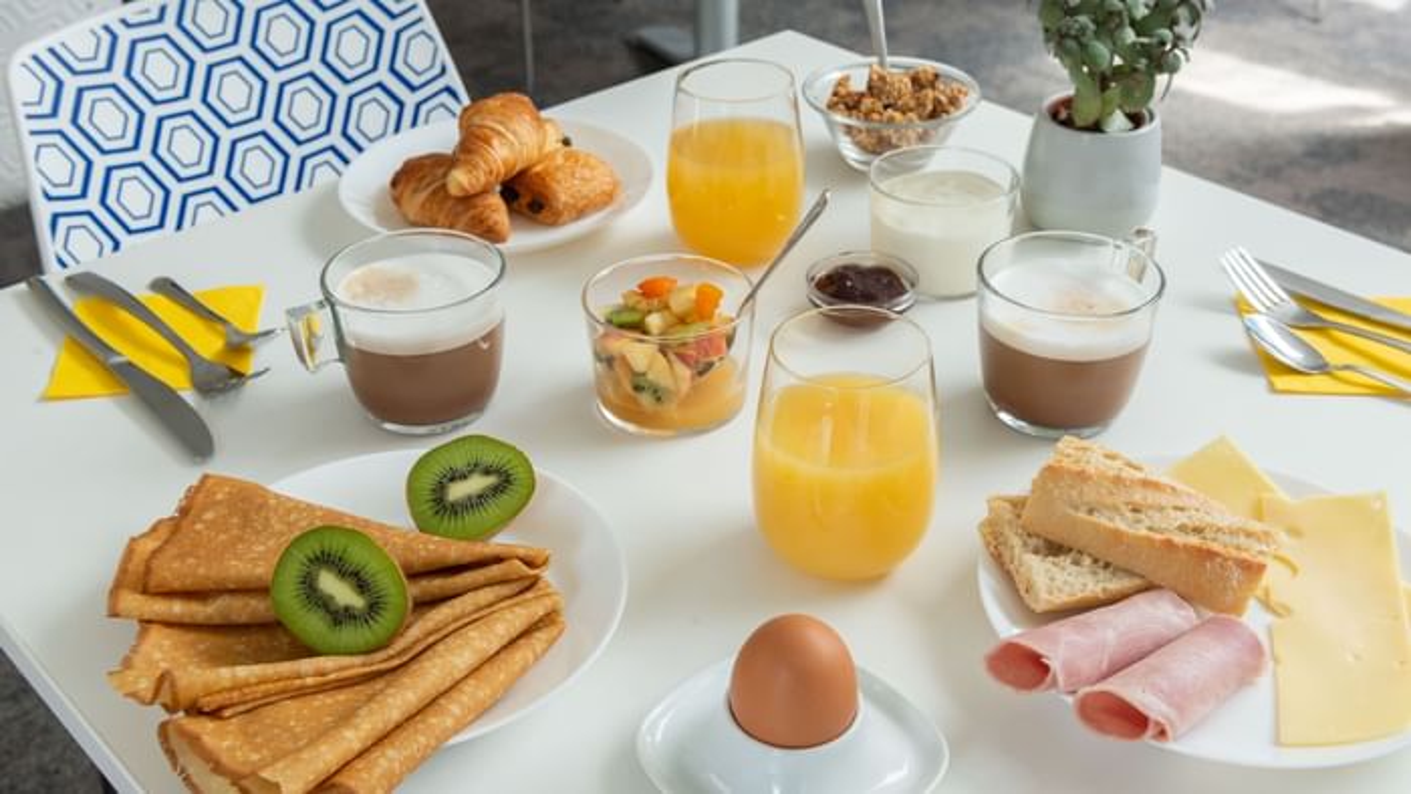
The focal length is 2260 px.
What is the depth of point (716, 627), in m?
0.918
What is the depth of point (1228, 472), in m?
0.952
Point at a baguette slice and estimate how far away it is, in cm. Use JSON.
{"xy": [1147, 526], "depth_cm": 89.6}
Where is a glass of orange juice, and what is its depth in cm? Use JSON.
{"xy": [845, 442], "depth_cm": 90.3}
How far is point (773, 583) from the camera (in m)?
0.944
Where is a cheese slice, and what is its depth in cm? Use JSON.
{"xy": [1339, 621], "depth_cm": 88.2}
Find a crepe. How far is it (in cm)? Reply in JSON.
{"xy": [254, 539], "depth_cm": 90.8}
